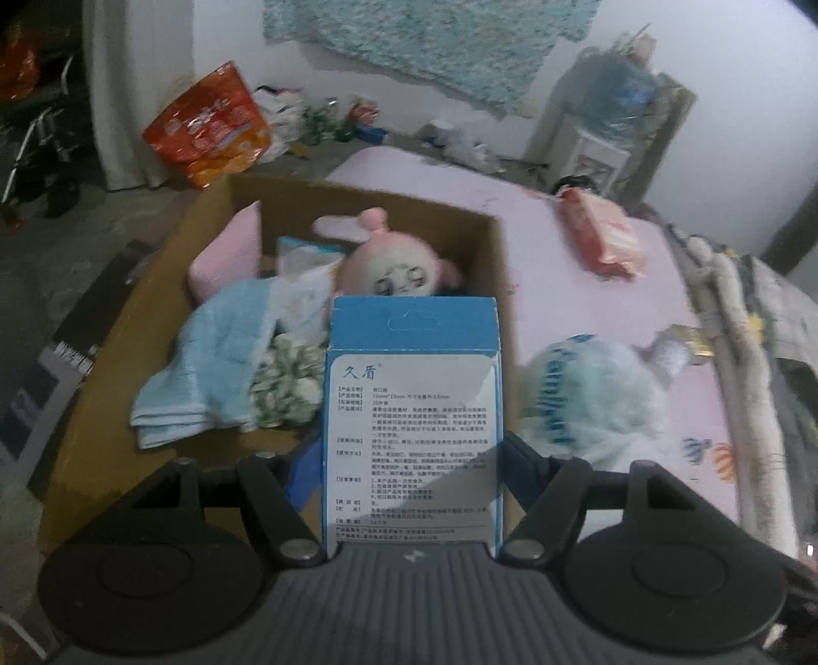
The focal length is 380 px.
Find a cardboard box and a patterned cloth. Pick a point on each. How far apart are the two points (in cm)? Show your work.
Cardboard box: at (413, 384), depth ~ 12.4 cm
Patterned cloth: at (486, 49), depth ~ 118.0 cm
Offset in the image plane ~ 126.7 cm
Depth offset = 118.0 - 12.4 = 105.6 cm
Straight-line distance = sqrt(offset in the image plane**2 + depth offset**2) = sqrt(126.7**2 + 105.6**2) = 164.9 cm
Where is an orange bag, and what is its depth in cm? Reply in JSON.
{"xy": [211, 132], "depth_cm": 101.2}
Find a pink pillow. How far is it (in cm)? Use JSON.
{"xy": [231, 259], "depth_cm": 31.4}
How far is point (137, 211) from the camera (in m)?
1.008
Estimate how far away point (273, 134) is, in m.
1.246
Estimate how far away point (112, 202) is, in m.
1.012
